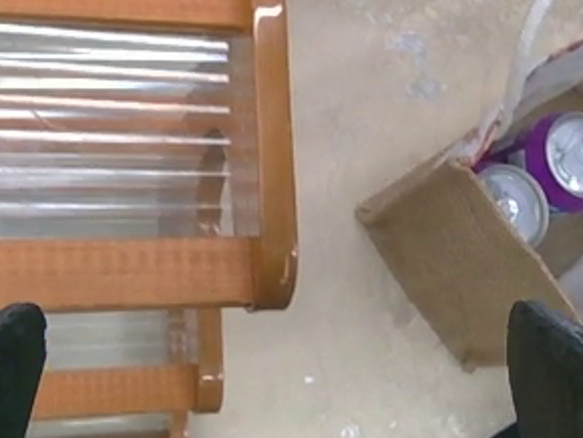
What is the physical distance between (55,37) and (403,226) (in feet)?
1.016

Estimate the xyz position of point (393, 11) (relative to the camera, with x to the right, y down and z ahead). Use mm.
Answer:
(77, -158, 585)

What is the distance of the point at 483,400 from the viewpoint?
55.7cm

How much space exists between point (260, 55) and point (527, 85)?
0.301 meters

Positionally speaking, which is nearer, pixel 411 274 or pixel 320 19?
pixel 411 274

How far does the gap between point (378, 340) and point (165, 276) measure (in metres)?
0.341

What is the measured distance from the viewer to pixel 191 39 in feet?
0.788

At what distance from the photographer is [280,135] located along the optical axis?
223 mm

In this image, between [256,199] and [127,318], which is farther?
[127,318]

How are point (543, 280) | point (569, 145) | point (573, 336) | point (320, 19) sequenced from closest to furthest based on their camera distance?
point (573, 336)
point (543, 280)
point (569, 145)
point (320, 19)

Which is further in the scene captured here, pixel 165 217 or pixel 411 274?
pixel 411 274

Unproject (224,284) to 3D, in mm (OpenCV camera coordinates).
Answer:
(-19, 19, 228)

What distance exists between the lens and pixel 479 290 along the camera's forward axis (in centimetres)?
47.3

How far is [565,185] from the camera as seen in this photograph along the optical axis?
1.530 feet

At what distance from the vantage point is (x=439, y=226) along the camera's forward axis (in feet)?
1.519

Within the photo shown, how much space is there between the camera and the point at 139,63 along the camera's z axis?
0.237m

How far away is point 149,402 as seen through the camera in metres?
0.346

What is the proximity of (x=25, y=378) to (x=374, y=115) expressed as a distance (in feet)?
1.479

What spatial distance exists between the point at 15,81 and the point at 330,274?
34.1cm

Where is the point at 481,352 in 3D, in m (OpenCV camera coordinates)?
(0.127, 0.089, 0.523)

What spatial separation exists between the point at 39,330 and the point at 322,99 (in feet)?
1.404

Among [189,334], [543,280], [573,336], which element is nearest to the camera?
[573,336]

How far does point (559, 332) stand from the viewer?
0.119 metres
